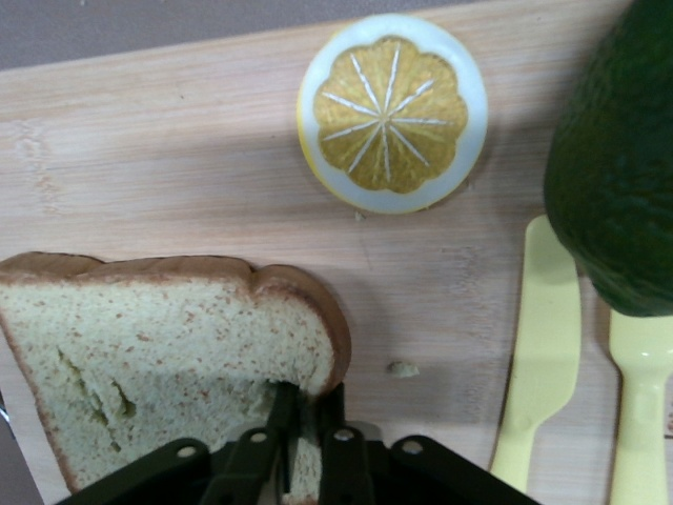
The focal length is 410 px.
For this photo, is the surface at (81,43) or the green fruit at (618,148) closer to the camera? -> green fruit at (618,148)
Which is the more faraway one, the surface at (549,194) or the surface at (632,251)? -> surface at (549,194)
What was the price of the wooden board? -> The photo cannot show its price.
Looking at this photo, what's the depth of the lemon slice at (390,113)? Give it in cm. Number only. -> 12.5
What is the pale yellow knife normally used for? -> It is normally used for cutting or spreading food.
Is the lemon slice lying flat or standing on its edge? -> The lemon slice is lying flat.
